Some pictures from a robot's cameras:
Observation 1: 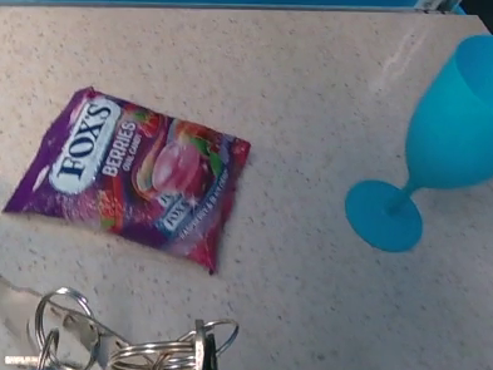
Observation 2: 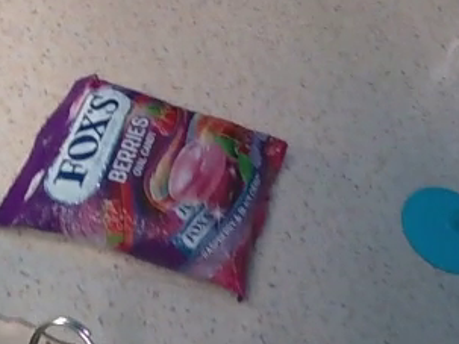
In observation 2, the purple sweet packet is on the left.
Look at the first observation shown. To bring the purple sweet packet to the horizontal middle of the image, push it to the right.
